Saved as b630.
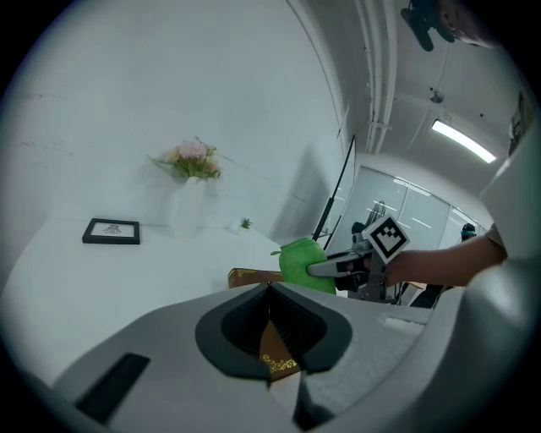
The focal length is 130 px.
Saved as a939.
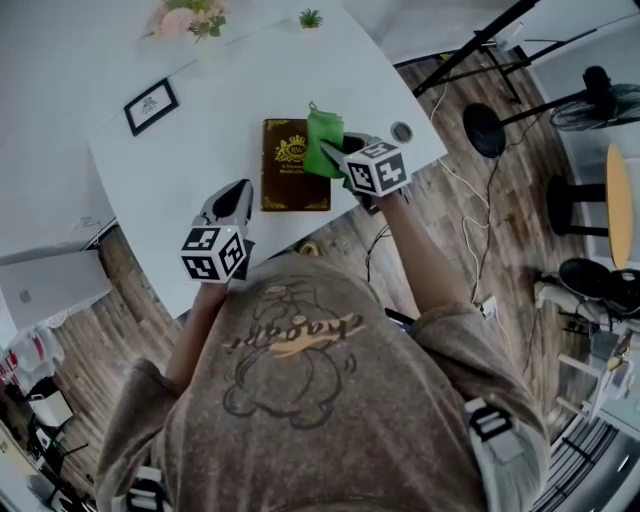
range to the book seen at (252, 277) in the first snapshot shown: 27 cm
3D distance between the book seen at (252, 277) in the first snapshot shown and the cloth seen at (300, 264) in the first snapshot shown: 11 cm
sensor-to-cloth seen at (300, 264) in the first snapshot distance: 25 cm
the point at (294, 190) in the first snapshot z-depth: 104 cm
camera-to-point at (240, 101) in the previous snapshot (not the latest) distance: 40 cm
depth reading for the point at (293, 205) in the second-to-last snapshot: 113 cm
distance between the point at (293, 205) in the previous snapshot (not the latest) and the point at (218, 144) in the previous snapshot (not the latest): 83 cm
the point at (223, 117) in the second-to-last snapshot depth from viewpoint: 39 cm
